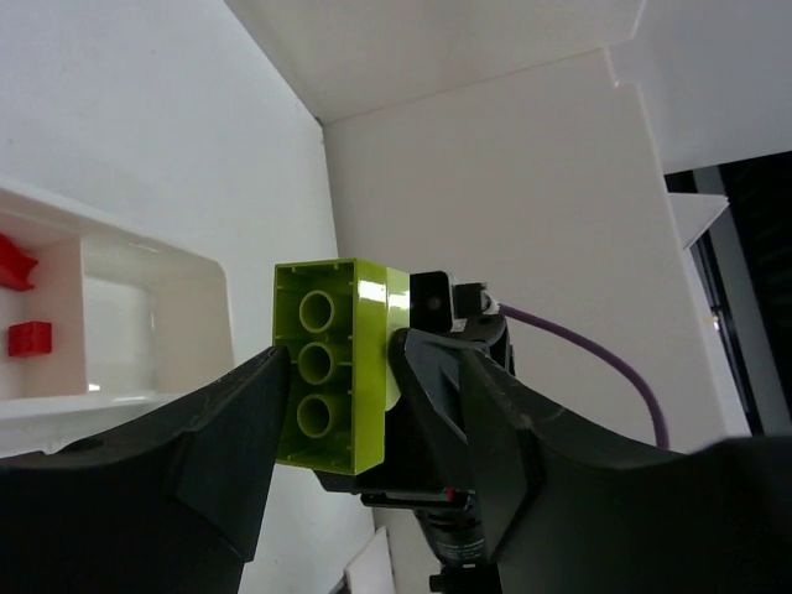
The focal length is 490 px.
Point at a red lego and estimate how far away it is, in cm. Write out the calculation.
Pixel: (31, 337)
Endpoints: (29, 322), (29, 355)
Size in the image = 355 − 322 = 33 px
True size ≈ 1.7 cm
Distance from the camera = focal length × true size ÷ size in the image = 490 × 1.7 ÷ 33 = 25.2 cm
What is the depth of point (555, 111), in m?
0.810
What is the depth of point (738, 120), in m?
1.092
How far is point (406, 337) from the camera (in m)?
0.164
